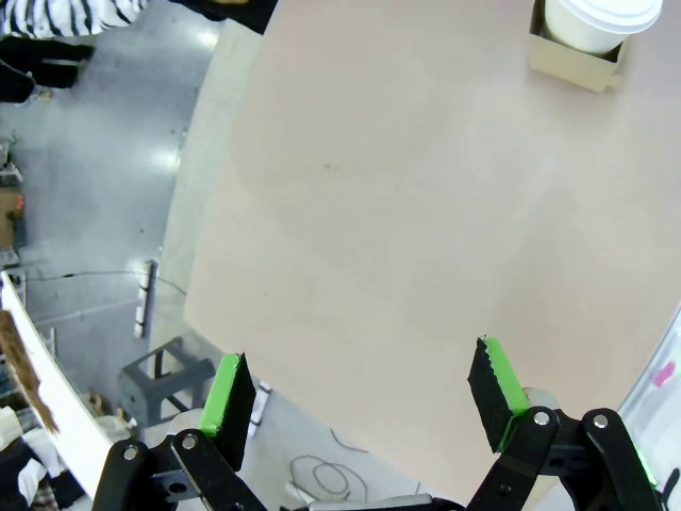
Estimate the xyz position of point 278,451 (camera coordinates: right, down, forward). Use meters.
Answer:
(-0.320, 0.980, 1.806)

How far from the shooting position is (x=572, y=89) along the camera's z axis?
0.316m

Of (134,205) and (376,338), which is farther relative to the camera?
(134,205)

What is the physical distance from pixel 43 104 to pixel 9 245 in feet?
5.310

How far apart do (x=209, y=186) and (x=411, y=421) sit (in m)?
1.610

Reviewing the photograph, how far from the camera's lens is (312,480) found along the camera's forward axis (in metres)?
1.731

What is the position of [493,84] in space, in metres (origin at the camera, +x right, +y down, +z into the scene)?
(0.159, -0.184, 0.353)

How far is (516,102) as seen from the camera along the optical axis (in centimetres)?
34.6

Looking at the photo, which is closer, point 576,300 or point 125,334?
point 576,300

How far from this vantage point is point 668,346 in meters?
0.398

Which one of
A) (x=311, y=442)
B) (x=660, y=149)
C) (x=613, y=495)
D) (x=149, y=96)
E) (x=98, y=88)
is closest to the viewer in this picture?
(x=613, y=495)

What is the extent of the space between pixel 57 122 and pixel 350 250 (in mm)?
3378

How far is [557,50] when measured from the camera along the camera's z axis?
0.846 feet

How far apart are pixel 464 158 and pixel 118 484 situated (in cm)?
39.3

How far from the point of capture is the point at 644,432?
1.304 ft

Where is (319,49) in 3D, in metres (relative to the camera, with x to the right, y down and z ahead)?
(-0.026, -0.266, 0.436)

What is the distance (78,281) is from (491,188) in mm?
3123

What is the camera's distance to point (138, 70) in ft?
6.333

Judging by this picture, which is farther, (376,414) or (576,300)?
(376,414)

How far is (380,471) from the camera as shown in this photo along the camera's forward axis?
153.3 centimetres

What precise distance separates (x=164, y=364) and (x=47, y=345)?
2286mm

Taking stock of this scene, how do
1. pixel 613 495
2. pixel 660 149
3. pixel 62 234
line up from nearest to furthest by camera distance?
1. pixel 613 495
2. pixel 660 149
3. pixel 62 234

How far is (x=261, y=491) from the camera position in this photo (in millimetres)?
1929
